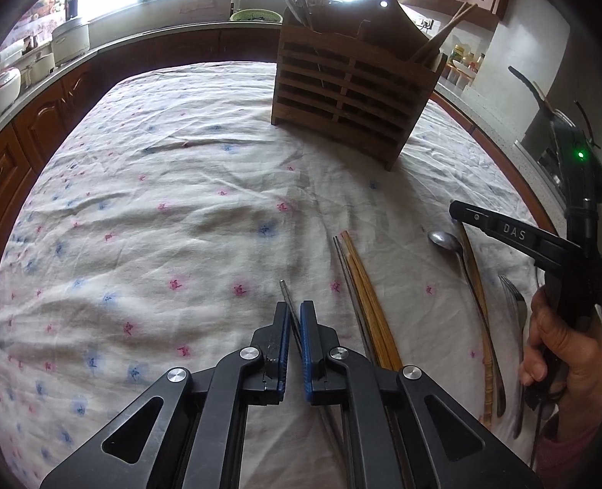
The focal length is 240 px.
* **point column 277, row 274 distance from lens (centimeters):** 13.9
* **farther from lens, point column 150, row 397 or point column 212, row 226:** point column 212, row 226
* **point column 377, row 86 camera depth (centimeters):** 16.7
* **point column 184, row 222 distance from viewpoint (centimeters):** 14.5
* **point column 134, row 145 z distance from camera (centimeters):** 18.1
* **point column 258, row 218 camera range (centimeters):** 15.8
